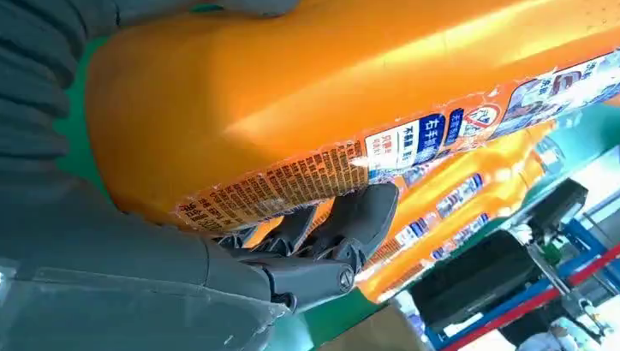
**Question:** Checking: how far is the spot at pixel x=412, y=222 from my camera right now?
[A] 102.8 cm
[B] 60.6 cm
[C] 35.8 cm
**Answer:** C

**Question:** Less than 40 cm from the camera: is that where the spot at pixel x=607, y=129 is?
[A] No
[B] Yes
**Answer:** A

**Question:** I'd like the distance from the camera to the spot at pixel x=454, y=224.
[A] 43.5 cm
[B] 77.3 cm
[C] 13.8 cm
[D] 24.5 cm
**Answer:** A

**Question:** Camera-to-spot at pixel x=525, y=254 range?
[A] 136.6 cm
[B] 242.3 cm
[C] 76.9 cm
**Answer:** C

**Question:** Say how far the spot at pixel x=607, y=129 is from the spot at pixel x=341, y=40.
[A] 67.2 cm
[B] 32.4 cm
[C] 139.3 cm
**Answer:** A

**Question:** Tell me the distance from the viewpoint to the spot at pixel x=341, y=40.
[A] 4.9 cm
[B] 21.6 cm
[C] 10.3 cm
[D] 45.2 cm
**Answer:** C

**Question:** Find which of the spot at pixel x=426, y=183 and the spot at pixel x=258, y=60 lies farther from the camera.
[A] the spot at pixel x=426, y=183
[B] the spot at pixel x=258, y=60
**Answer:** A

**Question:** How far apart, point to point, are the spot at pixel x=454, y=224 and the spot at pixel x=258, y=60?
[A] 19.0 cm
[B] 80.8 cm
[C] 39.2 cm
[D] 9.2 cm
**Answer:** C

